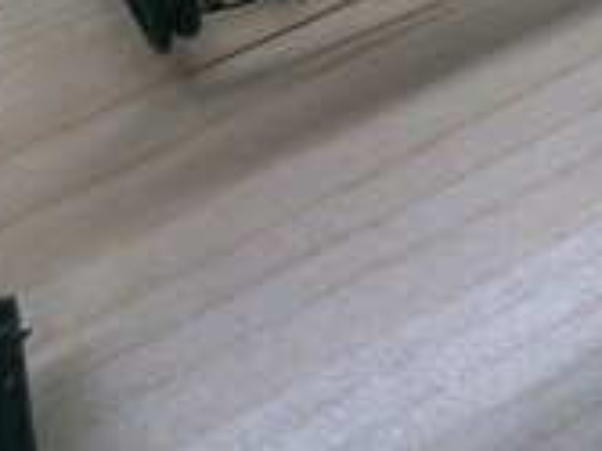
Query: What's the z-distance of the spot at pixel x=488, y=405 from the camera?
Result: 10.2 centimeters
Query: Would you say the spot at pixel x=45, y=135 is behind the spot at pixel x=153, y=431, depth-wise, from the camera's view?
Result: Yes
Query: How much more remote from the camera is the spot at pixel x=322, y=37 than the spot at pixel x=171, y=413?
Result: 3.0 centimeters
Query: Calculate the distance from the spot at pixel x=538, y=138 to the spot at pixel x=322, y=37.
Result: 3.9 centimeters
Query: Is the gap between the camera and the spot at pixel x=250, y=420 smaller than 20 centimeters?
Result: Yes
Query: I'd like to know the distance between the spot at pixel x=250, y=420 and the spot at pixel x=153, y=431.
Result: 1.3 centimeters
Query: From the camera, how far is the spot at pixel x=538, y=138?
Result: 12.2 centimeters
